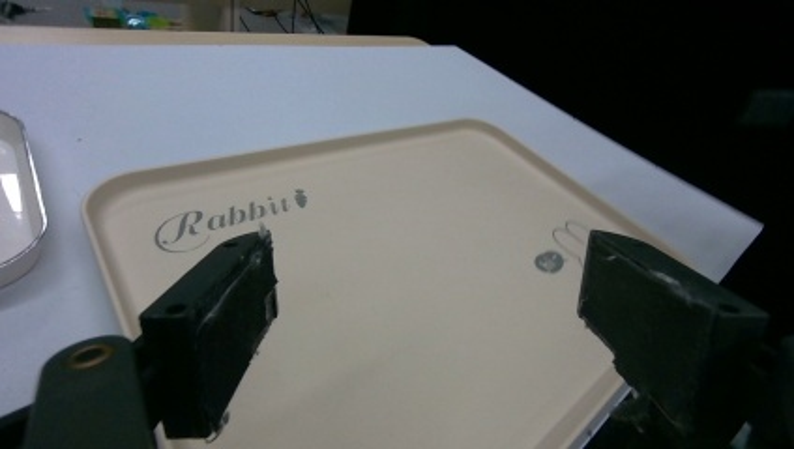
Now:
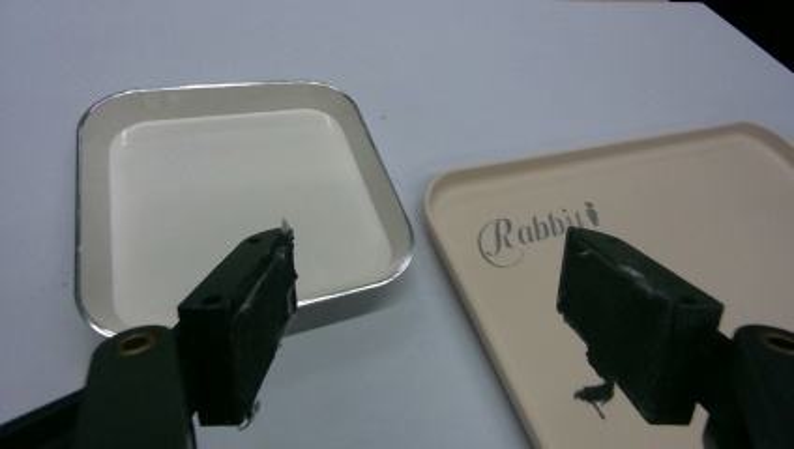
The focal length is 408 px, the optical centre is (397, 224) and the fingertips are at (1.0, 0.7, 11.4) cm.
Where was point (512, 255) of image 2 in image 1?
[194, 240]
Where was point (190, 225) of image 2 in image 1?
out of view
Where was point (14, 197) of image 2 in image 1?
out of view
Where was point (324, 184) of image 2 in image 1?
out of view
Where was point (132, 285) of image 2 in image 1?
out of view
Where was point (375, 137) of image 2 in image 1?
[54, 155]
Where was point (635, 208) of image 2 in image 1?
[351, 190]
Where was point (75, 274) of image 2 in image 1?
out of view
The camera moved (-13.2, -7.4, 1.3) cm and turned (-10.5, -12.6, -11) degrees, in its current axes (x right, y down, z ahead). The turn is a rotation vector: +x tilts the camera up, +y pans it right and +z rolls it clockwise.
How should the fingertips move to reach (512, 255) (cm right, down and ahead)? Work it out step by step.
Match in image 1: (194, 240)
Lens distortion: small
With the camera's turn undone = (194, 240) rotated by (10.5, 12.6, 11) degrees = (301, 138)
Parallax in x = 301 - 512 = -211 px
Pixels from centre = 301 - 397 = -96 px
Depth = (focal length * move right - pixels from centre * move ahead) / parallax = (408 * (-13.2) - (-96) * 1.3) / (-211) = (-5385.6 - (-124.8)) / (-211) = -5260.8 / (-211) = 24.9 cm
Right of the camera = (x - centre x) * depth / focal length = (512 - 397) * 24.9 / 408 = 7.0 cm
Down from the camera = (y - centre y) * depth / focal length = (255 - 224) * 24.9 / 408 = 1.9 cm
Offset = (right, down, depth) - fingertips = (7.0, 1.9, 24.9) - (1.0, 0.7, 11.4) = (6.0, 1.2, 13.5) cm
Between the fingers? no
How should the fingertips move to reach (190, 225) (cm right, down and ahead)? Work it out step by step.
Match in image 1: out of view, so can't triangulate
Depth by eye ~ 21.1 cm
Right of the camera = (x - centre x) * depth / focal length = (190 - 397) * 21.1 / 408 = -10.7 cm
Down from the camera = (y - centre y) * depth / focal length = (225 - 224) * 21.1 / 408 = 0.1 cm
Offset = (right, down, depth) - fingertips = (-10.7, 0.1, 21.1) - (1.0, 0.7, 11.4) = (-11.7, -0.6, 9.7) cm
Between the fingers? no
